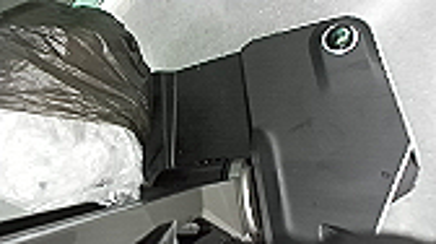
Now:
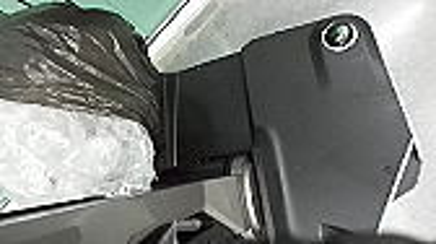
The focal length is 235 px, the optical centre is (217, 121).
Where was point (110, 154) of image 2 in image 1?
[98, 160]
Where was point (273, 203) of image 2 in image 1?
[271, 206]
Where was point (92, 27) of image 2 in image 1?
[80, 29]
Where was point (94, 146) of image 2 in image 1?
[82, 153]
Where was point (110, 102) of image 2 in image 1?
[97, 107]
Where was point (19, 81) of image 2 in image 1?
[4, 89]
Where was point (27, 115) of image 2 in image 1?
[13, 123]
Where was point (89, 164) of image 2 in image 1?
[78, 170]
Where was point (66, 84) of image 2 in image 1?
[52, 90]
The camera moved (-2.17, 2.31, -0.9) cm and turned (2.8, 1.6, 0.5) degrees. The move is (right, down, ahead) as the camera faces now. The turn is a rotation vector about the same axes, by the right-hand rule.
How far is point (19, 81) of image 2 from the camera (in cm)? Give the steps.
Match in image 1: (4, 89)
Lens distortion: small
Corrected for the turn = (4, 89) rotated by (-2.8, -1.6, -0.5) degrees = (-7, 102)
Shift in x = -7 - 19 = -26 px
Pixels from centre = -7 - 217 = -224 px
Depth = (focal length * move right - pixels from centre * move ahead) / shift = (235 * (-2.17) - (-224) * (-0.9)) / (-26) = (-509.95 - 201.6) / (-26) = -711.55 / (-26) = 27.4 cm
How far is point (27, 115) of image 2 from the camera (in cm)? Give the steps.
Match in image 1: (13, 123)
Lens distortion: small
Corrected for the turn = (13, 123) rotated by (-2.8, -1.6, -0.5) degrees = (1, 137)
Shift in x = 1 - 27 = -26 px
Pixels from centre = 1 - 217 = -216 px
Depth = (focal length * move right - pixels from centre * move ahead) / shift = (235 * (-2.17) - (-216) * (-0.9)) / (-26) = (-509.95 - 194.4) / (-26) = -704.35 / (-26) = 27.1 cm
